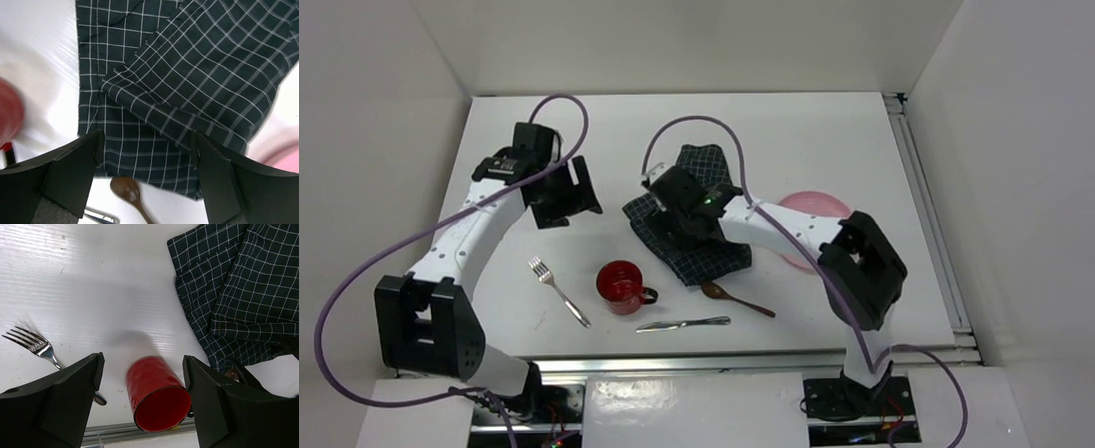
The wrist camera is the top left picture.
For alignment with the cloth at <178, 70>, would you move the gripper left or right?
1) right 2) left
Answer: 1
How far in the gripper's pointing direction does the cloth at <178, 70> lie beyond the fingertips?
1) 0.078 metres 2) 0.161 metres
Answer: 1
